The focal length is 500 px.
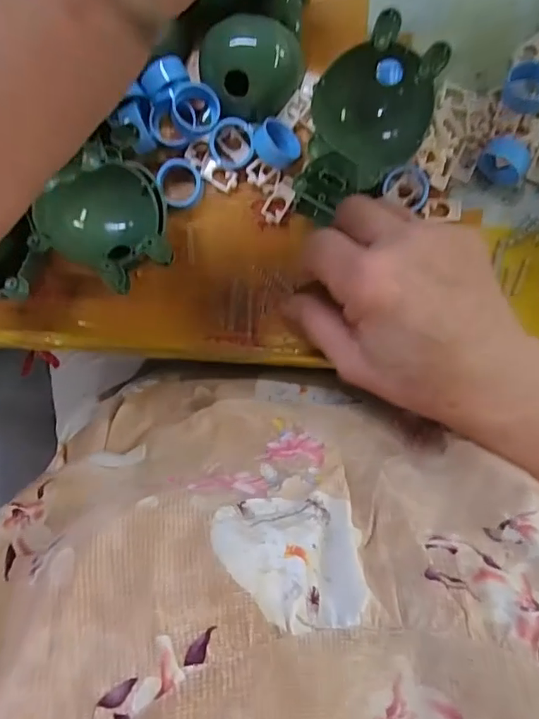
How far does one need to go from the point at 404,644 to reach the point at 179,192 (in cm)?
25.2

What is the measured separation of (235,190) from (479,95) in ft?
0.48

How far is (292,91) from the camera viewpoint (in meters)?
0.28

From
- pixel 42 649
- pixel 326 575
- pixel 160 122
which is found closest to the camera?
pixel 42 649

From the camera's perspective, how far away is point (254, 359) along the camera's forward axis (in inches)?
12.08

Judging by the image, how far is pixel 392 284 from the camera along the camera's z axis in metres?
0.21

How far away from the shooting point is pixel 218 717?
12.9 centimetres

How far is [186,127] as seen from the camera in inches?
11.01

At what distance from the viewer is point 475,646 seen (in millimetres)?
156

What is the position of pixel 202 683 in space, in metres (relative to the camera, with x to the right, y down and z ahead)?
(-0.018, 0.086, 0.135)

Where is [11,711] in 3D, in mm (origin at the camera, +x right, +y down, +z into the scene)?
(-66, 91, 131)

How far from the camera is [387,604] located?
173 mm

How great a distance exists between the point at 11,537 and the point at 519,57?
13.73 inches

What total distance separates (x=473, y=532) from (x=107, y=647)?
0.449 ft

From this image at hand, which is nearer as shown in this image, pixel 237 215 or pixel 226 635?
pixel 226 635

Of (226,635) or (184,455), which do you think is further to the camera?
(184,455)

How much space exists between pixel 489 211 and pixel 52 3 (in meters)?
0.24

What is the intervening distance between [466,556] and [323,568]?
51 mm

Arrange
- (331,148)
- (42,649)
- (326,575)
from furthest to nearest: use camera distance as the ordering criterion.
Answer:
(331,148) > (326,575) > (42,649)

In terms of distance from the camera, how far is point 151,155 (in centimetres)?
29.4

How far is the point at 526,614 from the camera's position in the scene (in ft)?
0.53

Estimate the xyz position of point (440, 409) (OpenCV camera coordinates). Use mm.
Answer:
(76, 22, 224)
